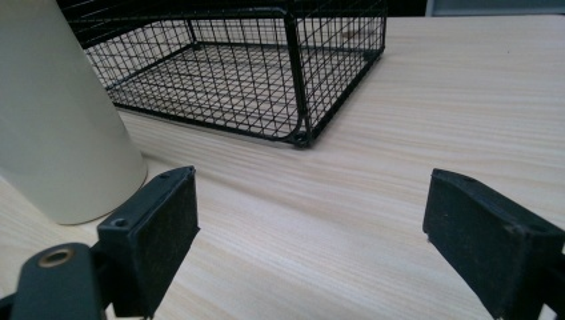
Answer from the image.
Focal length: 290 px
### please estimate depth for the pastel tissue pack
Not in view.

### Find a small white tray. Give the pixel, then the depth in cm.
No small white tray in view.

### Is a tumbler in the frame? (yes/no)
Yes.

